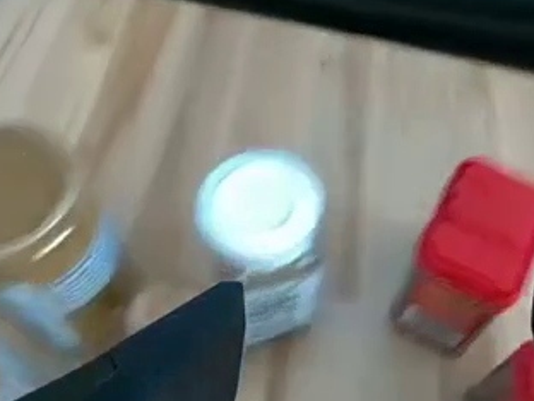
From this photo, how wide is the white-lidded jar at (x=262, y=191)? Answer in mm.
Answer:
Probably around 39 mm.
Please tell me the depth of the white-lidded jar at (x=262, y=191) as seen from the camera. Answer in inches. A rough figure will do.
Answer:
8 in.
